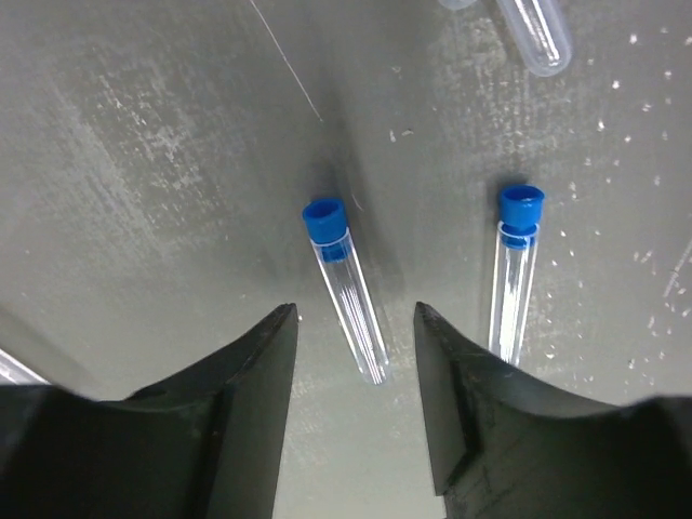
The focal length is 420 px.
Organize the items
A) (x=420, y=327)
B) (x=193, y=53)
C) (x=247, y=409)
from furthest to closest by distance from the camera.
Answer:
(x=420, y=327) > (x=193, y=53) > (x=247, y=409)

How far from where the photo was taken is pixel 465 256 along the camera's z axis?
0.15 metres

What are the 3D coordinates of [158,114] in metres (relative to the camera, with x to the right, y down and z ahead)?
(-0.055, -0.042, 0.120)

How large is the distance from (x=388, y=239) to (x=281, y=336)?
0.05m

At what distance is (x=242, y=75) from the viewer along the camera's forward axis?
0.378 feet

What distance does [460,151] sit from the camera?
0.429 feet

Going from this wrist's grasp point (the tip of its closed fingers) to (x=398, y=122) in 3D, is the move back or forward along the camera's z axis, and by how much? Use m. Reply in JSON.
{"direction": "back", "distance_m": 0.025}

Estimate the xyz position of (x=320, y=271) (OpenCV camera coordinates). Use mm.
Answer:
(-11, 4, 154)

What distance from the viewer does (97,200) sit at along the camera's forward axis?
0.13 metres

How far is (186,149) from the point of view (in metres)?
0.13

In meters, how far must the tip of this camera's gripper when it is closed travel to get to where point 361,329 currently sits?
0.02

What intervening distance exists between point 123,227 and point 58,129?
34mm

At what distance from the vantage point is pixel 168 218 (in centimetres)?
13.9

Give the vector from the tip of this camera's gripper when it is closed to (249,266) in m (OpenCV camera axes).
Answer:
(-0.037, -0.017, 0.002)

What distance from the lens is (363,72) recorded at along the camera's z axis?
0.382 ft

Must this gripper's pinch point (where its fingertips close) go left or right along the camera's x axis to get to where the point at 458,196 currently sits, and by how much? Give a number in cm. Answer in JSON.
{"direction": "right", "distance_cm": 3.5}

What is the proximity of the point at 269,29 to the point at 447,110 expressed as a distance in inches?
2.12

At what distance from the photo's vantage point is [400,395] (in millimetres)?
196

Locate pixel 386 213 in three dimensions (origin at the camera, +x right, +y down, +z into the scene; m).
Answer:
(0.012, -0.016, 0.142)

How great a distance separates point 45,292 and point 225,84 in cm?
10.5

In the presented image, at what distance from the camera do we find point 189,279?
0.502 ft

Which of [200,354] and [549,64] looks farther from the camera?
[200,354]

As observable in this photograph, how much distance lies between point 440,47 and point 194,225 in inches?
3.68

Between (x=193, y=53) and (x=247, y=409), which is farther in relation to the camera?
(x=193, y=53)

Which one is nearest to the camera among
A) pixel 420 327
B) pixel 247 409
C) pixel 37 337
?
pixel 247 409

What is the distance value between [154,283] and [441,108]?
0.379ft

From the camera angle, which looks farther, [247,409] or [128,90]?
[128,90]
